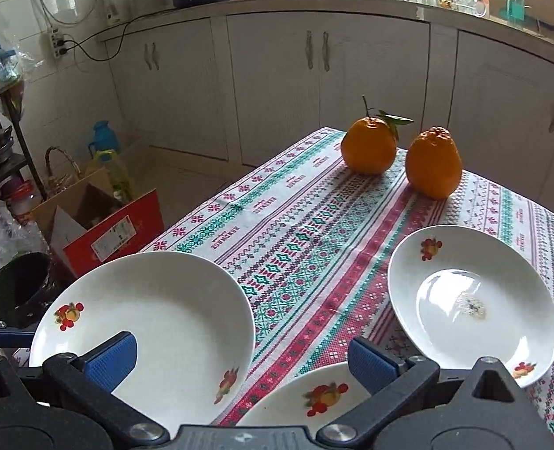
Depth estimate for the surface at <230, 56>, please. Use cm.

About 118.1 cm.

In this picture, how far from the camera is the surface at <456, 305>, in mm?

About 267 mm.

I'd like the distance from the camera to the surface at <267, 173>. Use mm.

About 456 mm.

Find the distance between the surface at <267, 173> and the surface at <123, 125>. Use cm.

About 163.3 cm.

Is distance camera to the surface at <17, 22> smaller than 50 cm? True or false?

False.

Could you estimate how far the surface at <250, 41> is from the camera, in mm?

About 1099 mm.

